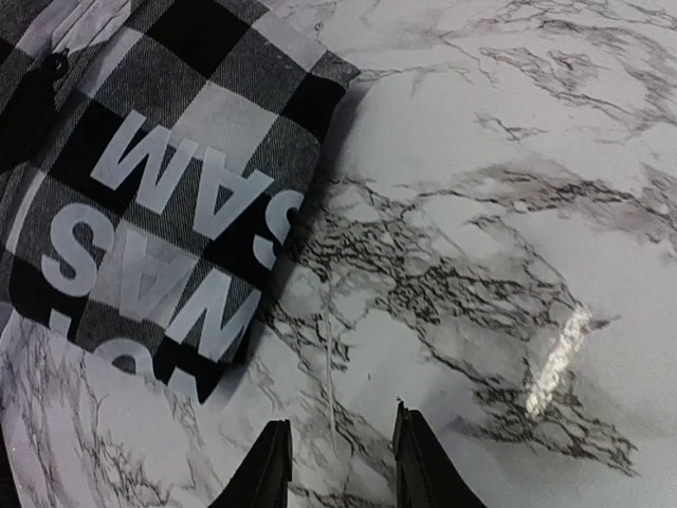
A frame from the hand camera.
- between the spot at pixel column 421, row 411 and the spot at pixel column 427, row 250 which is further from camera
= spot at pixel column 427, row 250
- between the spot at pixel column 427, row 20 and the spot at pixel column 566, row 165 which is further from camera
= spot at pixel column 427, row 20
- between the spot at pixel column 291, row 55 and the spot at pixel column 187, row 160 which is further from camera
= spot at pixel column 291, row 55
- What's the distance to the spot at pixel column 85, row 446 from the camera position (inches)? No need to be exact. Just the number.
= 8
- The spot at pixel column 85, row 446 to the spot at pixel column 421, row 411, how far (inches)? No need to be exact. Just the number.
= 9
